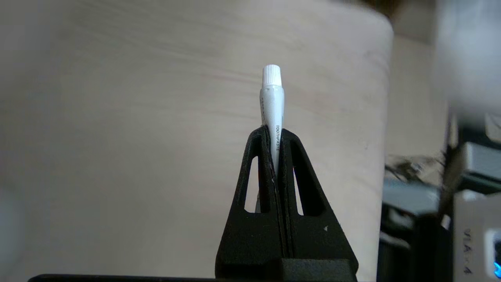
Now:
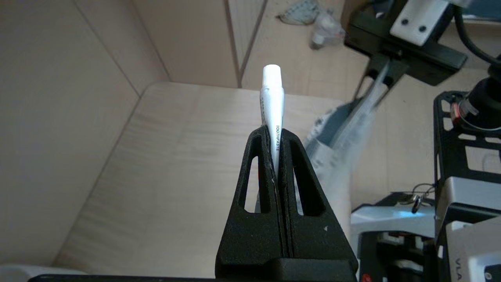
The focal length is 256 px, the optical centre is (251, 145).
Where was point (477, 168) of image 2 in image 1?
[495, 137]
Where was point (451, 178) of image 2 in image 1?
[467, 144]
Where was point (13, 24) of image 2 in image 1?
out of view
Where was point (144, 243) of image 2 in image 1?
[81, 164]
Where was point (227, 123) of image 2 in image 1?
[229, 16]
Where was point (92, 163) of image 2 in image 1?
out of view
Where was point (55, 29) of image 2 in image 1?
out of view
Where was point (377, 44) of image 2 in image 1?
out of view
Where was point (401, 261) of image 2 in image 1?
hidden
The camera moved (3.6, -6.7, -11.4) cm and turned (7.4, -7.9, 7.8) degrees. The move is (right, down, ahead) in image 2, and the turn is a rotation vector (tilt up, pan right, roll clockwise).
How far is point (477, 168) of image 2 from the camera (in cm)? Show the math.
Same point in image 1: (495, 137)
Lens distortion: small
Without the rotation = (495, 137) rotated by (-7.4, 7.9, -7.8) degrees = (570, 130)
Parallax in x = 570 - 477 = 93 px
Pixels from centre = 570 - 251 = 319 px
Depth = (focal length * move right - pixels from centre * move ahead) / parallax = (256 * 3.6 - 319 * (-11.4)) / 93 = (921.6 - (-3636.6)) / 93 = 4558.2 / 93 = 49.0 cm
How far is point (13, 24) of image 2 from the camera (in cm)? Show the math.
Same point in image 1: out of view, so can't triangulate
Estimated depth: about 24.7 cm
